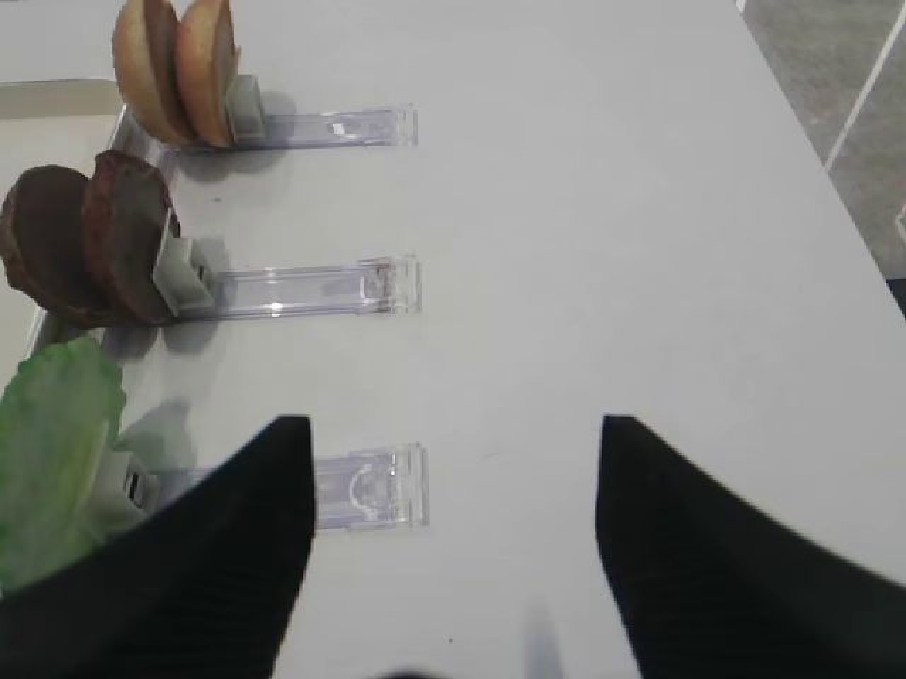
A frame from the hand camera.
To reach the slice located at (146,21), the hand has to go left.
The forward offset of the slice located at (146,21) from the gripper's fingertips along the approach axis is 291 millimeters.
